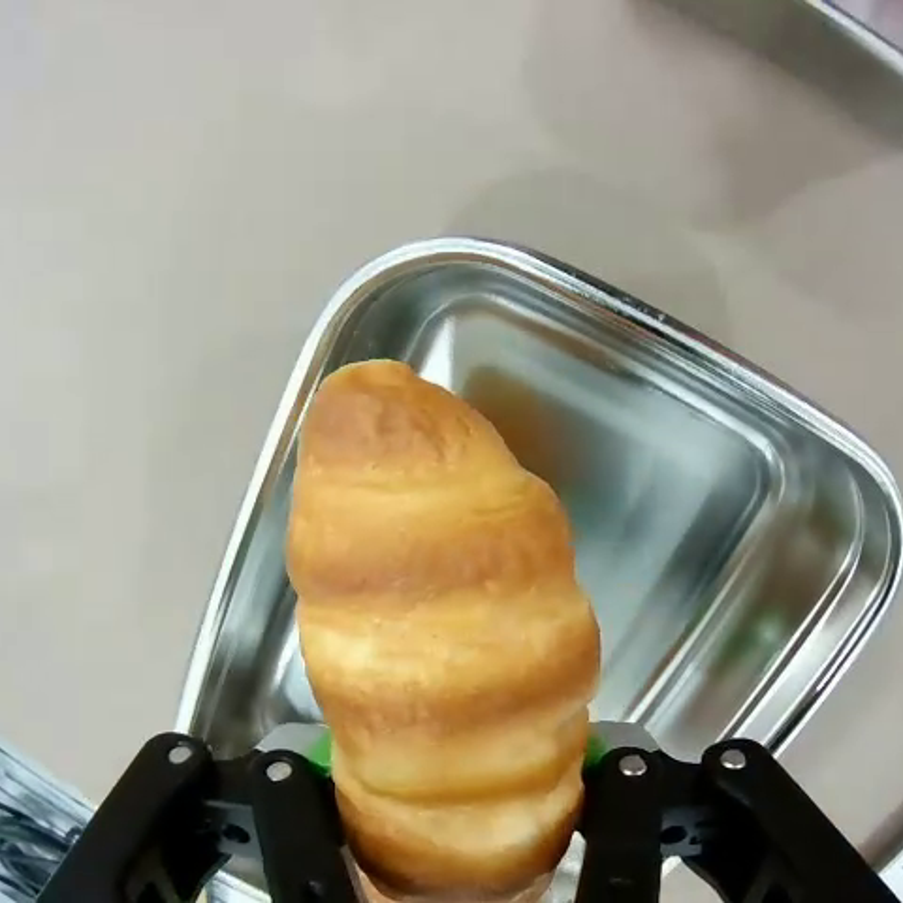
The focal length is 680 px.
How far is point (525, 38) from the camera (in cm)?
14.3
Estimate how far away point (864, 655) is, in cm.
18.6
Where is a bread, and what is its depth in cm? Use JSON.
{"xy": [450, 634], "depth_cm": 8.9}
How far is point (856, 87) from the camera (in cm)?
13.6
